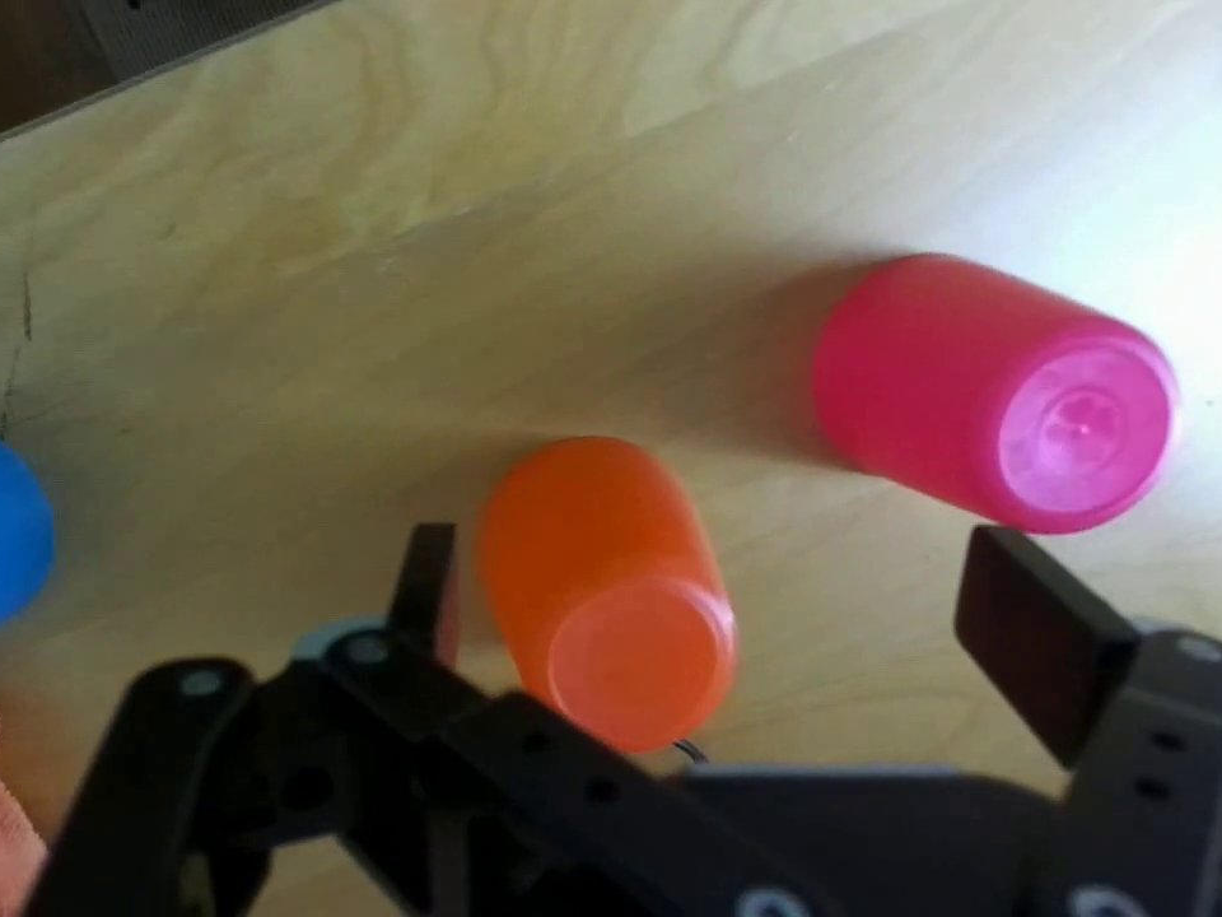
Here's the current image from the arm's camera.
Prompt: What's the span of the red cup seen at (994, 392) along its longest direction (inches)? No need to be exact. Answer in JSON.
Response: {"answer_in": 4}

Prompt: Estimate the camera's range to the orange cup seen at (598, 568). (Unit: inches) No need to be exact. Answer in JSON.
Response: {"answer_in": 7}

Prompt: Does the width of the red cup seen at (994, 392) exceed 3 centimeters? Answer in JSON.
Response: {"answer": true}

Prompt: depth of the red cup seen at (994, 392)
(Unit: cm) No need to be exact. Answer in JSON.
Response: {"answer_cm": 23}

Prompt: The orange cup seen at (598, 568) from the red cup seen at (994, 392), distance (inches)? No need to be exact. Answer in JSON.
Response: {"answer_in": 5}

